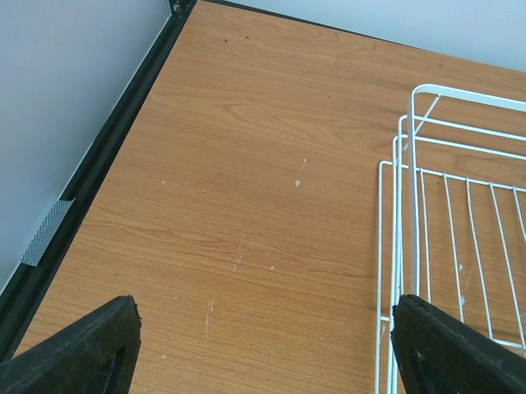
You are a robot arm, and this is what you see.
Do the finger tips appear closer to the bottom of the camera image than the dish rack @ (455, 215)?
Yes.

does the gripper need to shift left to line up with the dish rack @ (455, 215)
No.

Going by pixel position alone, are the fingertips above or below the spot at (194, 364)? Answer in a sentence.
In the camera image, the fingertips are above the spot at (194, 364).

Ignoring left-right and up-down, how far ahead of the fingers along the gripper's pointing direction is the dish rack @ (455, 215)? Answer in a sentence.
Looking down the gripper's axis, the fingertips are behind the dish rack @ (455, 215) by 0.273 meters.

